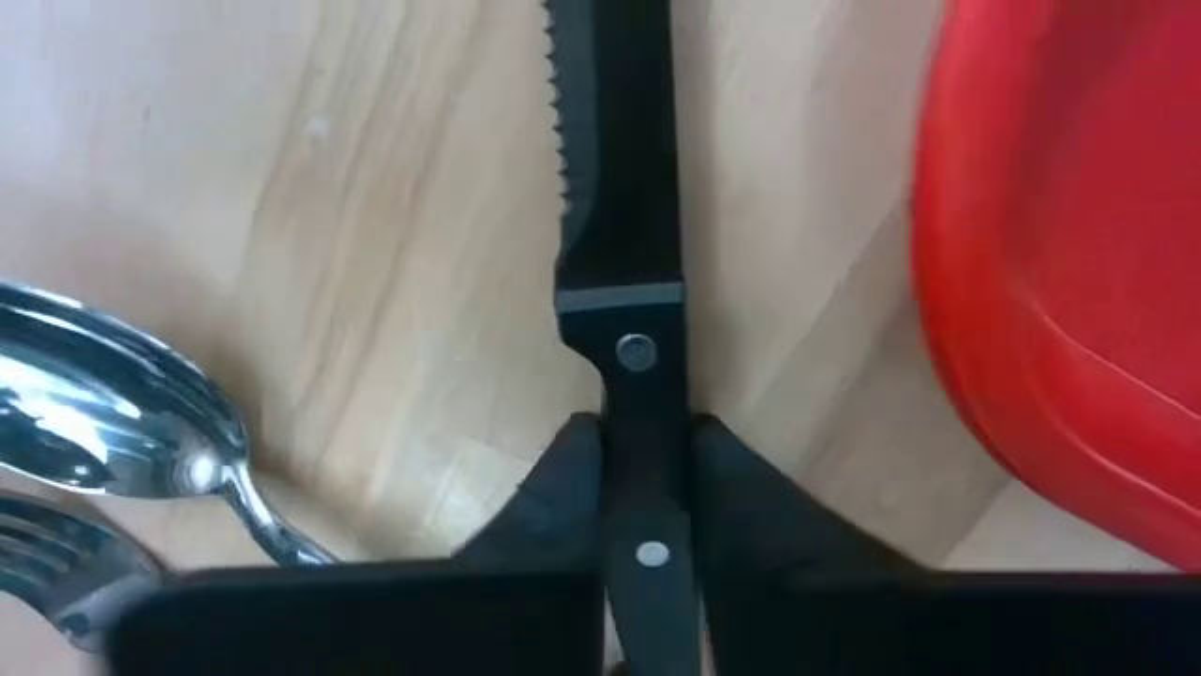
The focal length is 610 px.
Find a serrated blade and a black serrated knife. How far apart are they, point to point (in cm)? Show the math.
Serrated blade: pixel (610, 34), depth ≈ 7.9 cm
Black serrated knife: pixel (620, 275), depth ≈ 8.8 cm
Difference across the image ≈ 3.0 cm
Depth difference = 8.8 - 7.9 = 0.9 cm
Total distance = sqrt(difference across the image^2 + depth difference^2) = sqrt(3.0^2 + 0.9^2) = 3.1 cm
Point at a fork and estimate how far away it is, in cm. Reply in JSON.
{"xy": [77, 569], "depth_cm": 10.6}
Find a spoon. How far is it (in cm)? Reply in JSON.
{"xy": [122, 425], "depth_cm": 9.0}
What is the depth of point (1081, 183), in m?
0.088
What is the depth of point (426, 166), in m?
0.085
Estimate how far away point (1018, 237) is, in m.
0.090
